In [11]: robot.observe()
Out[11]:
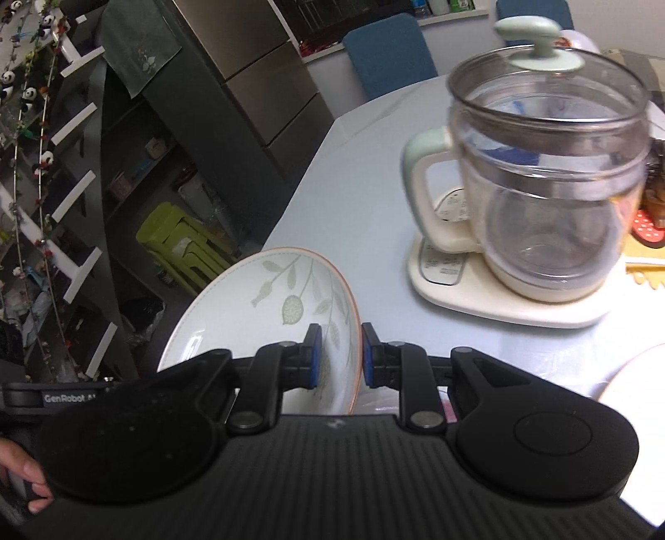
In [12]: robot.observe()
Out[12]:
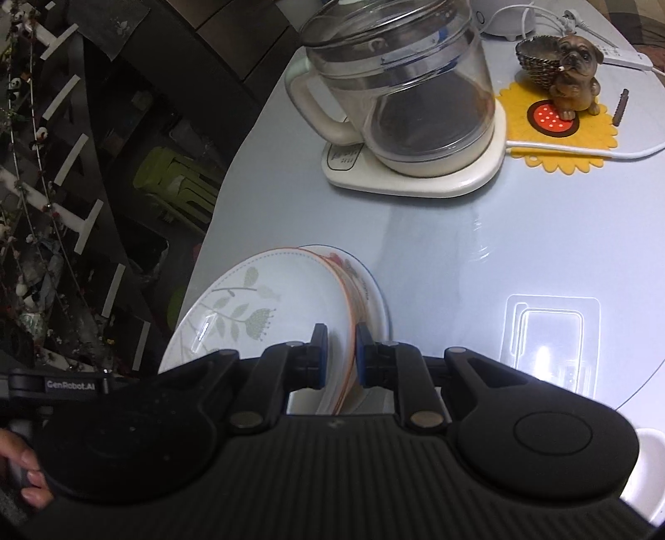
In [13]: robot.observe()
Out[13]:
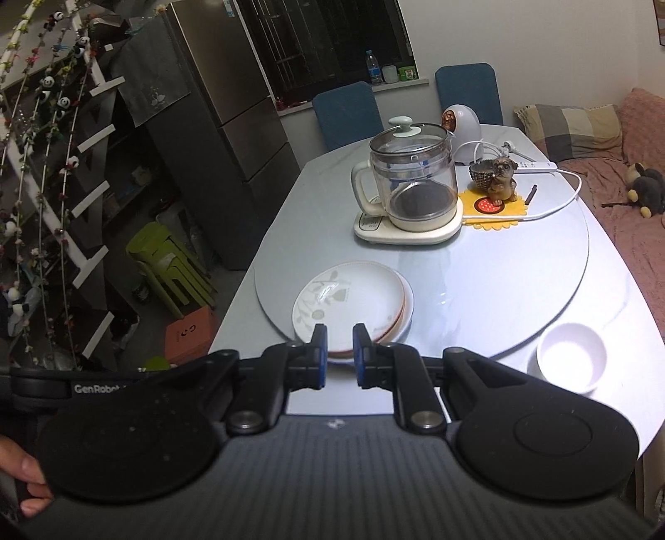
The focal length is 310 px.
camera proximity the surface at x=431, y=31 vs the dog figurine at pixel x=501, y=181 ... dog figurine at pixel x=501, y=181
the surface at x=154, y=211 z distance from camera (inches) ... 94.3
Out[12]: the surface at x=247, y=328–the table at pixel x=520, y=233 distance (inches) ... 10.3
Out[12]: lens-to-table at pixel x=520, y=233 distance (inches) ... 10.5
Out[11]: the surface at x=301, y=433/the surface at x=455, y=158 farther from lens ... surface at x=455, y=158
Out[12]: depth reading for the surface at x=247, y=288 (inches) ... 8.3
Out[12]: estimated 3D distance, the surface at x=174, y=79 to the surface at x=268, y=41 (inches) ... 20.8
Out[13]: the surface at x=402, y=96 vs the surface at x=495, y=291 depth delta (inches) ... 47.7
